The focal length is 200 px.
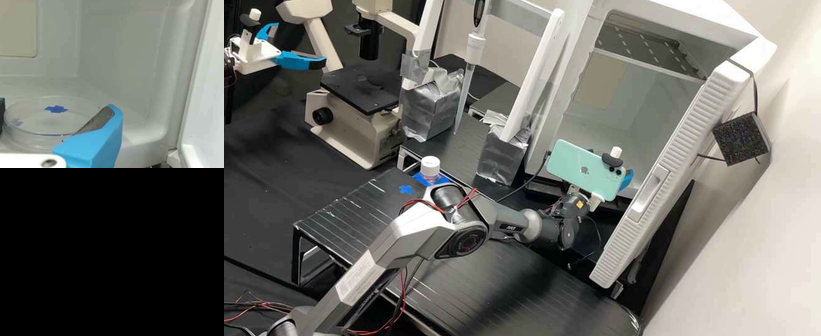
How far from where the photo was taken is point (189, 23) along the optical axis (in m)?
0.184

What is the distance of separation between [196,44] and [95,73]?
0.639ft

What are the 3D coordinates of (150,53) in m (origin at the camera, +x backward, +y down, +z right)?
(-0.228, -0.035, 0.044)

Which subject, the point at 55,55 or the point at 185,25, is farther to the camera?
the point at 55,55

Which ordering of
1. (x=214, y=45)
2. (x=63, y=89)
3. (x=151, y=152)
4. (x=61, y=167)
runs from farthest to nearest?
(x=63, y=89) > (x=151, y=152) > (x=214, y=45) > (x=61, y=167)

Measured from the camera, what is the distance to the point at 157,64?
0.718 feet

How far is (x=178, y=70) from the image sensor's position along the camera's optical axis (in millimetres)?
195

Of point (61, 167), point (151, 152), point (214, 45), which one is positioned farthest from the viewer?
point (151, 152)

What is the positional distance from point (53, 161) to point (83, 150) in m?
0.012

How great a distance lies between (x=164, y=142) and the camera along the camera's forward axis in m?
0.209

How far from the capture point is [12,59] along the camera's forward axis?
361 mm

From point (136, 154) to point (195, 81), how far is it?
0.292 ft

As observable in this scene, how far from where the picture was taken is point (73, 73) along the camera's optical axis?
41.3 cm

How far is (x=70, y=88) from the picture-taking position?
347 mm

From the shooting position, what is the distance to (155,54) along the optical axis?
221mm

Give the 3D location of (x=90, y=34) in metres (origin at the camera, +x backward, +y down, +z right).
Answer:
(-0.364, -0.090, -0.039)

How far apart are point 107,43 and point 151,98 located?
5.03 inches

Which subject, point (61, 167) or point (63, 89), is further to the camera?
point (63, 89)

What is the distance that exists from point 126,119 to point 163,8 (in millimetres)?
128

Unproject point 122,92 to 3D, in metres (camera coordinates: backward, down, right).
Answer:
(-0.279, 0.013, 0.014)

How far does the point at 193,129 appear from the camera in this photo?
0.547ft

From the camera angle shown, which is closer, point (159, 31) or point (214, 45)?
point (214, 45)

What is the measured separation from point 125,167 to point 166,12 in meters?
0.160
